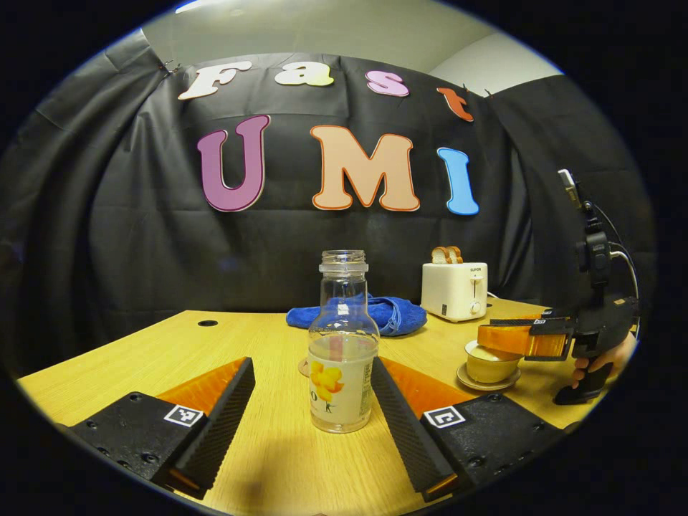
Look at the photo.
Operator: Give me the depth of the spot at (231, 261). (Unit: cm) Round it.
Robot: 62cm
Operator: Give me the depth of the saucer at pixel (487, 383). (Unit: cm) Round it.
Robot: 19cm
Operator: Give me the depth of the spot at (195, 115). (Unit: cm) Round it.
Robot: 54cm
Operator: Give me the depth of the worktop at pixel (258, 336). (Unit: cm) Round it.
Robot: 44cm
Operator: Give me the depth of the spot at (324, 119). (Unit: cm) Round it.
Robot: 63cm
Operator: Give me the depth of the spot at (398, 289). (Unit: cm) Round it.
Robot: 69cm
